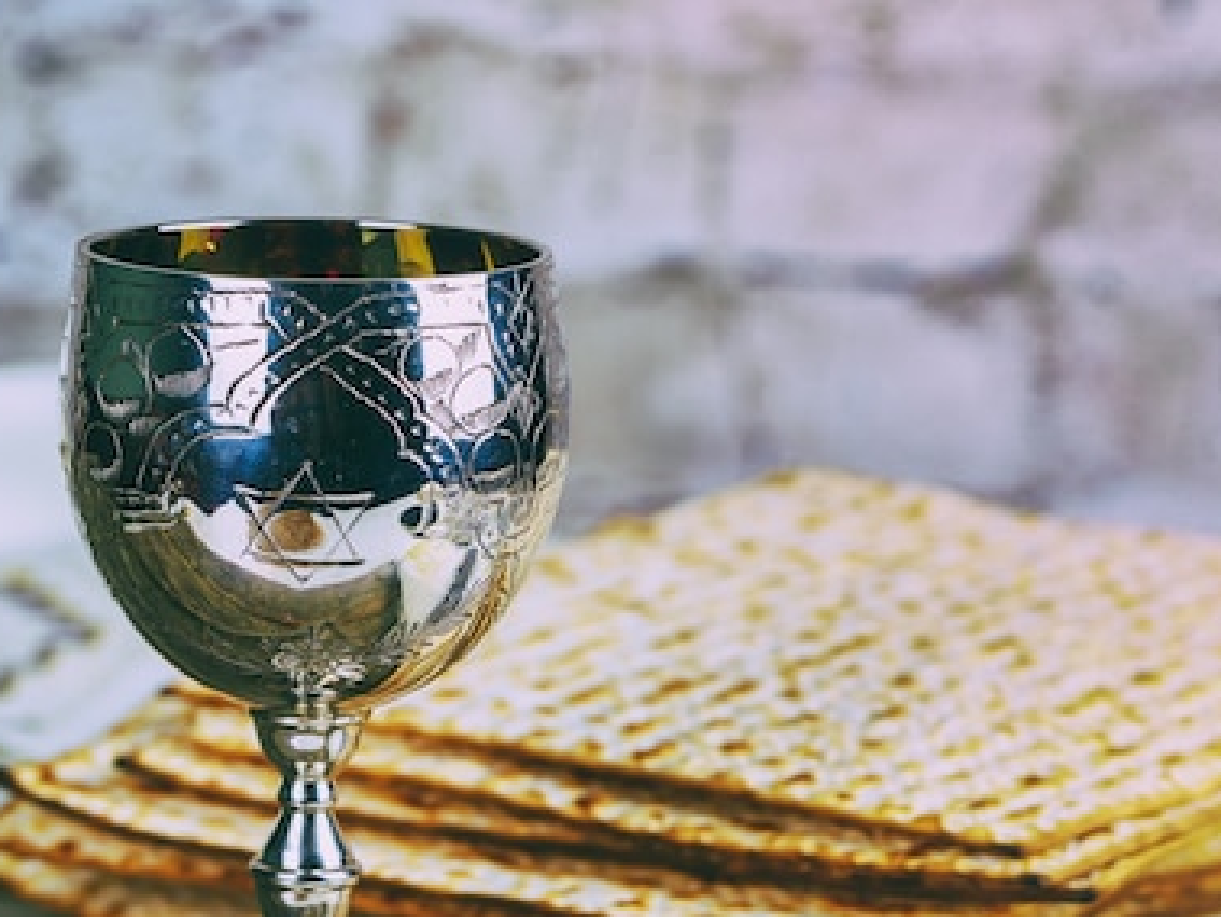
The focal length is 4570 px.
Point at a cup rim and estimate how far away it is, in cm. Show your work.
Position in the image: (363, 224)
Opposite edges: (75, 247), (550, 250)
Span in pixels = √((550 - 75)² + (250 - 247)²) = 475 px
Real span ≈ 6.6 cm
Distance from the camera = focal length · real span / span in pixels = 4570 · 6.6 / 475 = 63.5 cm
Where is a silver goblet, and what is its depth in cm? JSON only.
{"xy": [314, 608], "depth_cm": 59.7}
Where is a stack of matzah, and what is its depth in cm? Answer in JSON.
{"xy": [825, 821], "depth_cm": 68.5}
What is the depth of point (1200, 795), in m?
0.701
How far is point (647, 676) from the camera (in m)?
0.750
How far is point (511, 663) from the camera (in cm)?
76.1
